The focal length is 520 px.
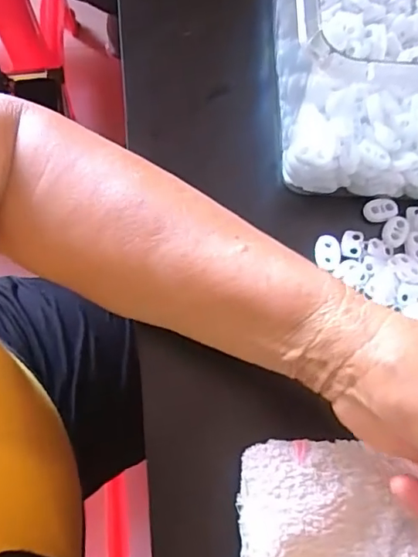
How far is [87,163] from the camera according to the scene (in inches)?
10.69

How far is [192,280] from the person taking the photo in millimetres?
254

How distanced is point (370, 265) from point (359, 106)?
0.10 m

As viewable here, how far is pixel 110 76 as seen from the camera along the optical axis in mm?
1363

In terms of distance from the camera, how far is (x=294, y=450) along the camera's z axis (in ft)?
0.92

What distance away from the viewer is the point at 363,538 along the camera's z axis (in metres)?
0.27

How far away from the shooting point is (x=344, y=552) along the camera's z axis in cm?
26.8

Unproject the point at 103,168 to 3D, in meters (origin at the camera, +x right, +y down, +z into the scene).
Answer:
(-0.056, -0.060, 0.271)

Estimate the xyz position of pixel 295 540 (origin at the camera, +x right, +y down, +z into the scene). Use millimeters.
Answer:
(40, 121, 261)

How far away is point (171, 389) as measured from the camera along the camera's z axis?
321 mm

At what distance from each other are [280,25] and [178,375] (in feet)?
0.81

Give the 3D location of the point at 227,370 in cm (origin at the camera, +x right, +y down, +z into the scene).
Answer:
(1.0, 5.2, 31.6)

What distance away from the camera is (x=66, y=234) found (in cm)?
26.9

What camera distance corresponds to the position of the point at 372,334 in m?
0.22

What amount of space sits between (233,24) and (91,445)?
39.8 cm
